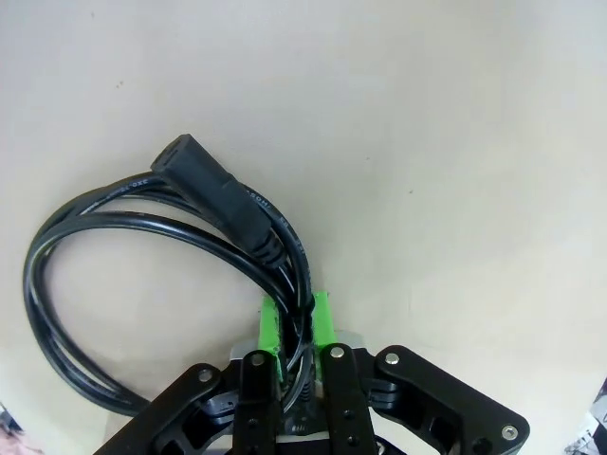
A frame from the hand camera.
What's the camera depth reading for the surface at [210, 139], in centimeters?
about 13.3 cm

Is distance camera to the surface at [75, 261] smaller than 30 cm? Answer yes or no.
yes

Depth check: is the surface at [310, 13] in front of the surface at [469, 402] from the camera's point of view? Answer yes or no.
no

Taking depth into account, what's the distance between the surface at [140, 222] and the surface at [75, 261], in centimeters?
about 5.6 cm

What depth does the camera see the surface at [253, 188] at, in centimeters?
about 14.3 cm

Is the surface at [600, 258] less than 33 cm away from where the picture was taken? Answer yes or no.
yes

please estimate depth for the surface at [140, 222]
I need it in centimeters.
about 12.9 cm

